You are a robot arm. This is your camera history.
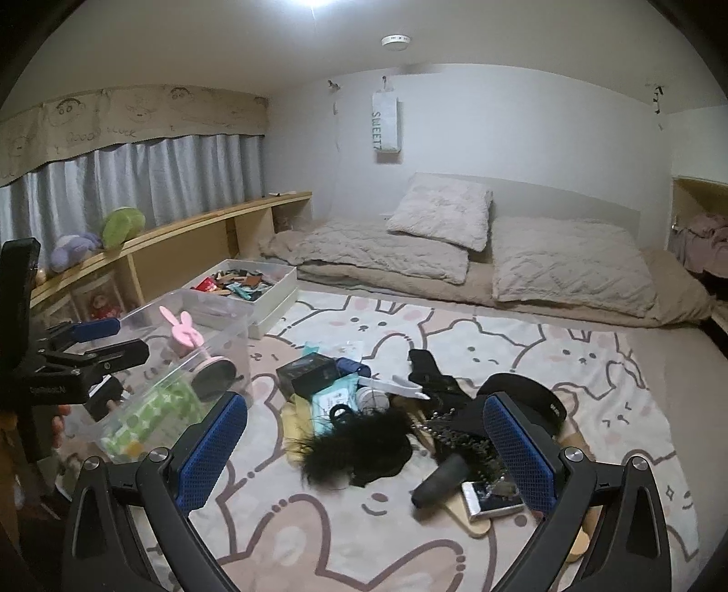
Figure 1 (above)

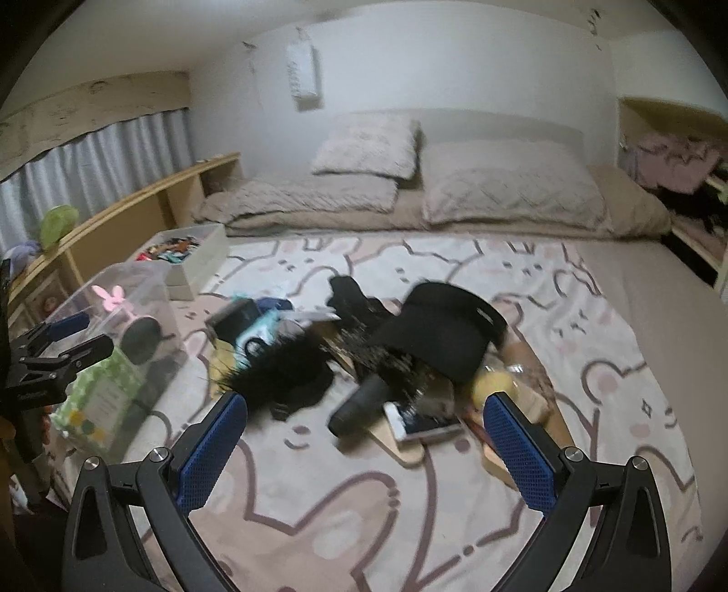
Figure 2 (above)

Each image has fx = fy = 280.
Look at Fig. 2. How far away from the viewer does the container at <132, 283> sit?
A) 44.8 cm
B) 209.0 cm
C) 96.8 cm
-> A) 44.8 cm
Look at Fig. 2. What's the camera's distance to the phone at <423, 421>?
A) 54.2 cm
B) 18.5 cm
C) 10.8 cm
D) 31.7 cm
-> D) 31.7 cm
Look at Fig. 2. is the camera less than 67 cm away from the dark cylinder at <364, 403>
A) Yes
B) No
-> A) Yes
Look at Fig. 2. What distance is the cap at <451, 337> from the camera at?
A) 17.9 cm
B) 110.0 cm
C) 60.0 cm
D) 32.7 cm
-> D) 32.7 cm
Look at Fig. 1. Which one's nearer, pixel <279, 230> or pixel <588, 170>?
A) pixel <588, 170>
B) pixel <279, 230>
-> A) pixel <588, 170>
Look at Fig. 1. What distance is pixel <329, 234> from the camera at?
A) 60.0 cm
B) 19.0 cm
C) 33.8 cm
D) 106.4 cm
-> D) 106.4 cm
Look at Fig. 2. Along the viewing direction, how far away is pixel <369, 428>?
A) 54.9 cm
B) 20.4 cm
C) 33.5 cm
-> C) 33.5 cm
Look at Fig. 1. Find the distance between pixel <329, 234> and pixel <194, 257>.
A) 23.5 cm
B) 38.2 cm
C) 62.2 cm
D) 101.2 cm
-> C) 62.2 cm
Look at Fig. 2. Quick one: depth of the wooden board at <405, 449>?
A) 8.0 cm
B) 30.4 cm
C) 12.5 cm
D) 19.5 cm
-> B) 30.4 cm
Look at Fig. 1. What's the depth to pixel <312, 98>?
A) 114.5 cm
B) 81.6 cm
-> A) 114.5 cm
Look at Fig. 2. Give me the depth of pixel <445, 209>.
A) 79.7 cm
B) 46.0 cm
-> A) 79.7 cm
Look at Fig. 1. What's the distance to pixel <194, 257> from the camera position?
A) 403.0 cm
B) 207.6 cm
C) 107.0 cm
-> C) 107.0 cm
